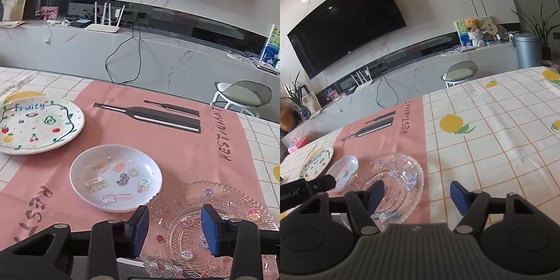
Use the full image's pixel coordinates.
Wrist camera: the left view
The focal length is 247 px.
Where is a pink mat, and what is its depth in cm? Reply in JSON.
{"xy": [174, 136], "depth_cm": 35.1}
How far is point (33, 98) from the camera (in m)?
0.332
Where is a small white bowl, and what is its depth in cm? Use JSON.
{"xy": [116, 177], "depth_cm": 25.9}
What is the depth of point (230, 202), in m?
0.260
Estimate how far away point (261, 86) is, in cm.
106.4
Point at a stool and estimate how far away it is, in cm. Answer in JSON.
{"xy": [243, 94], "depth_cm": 111.6}
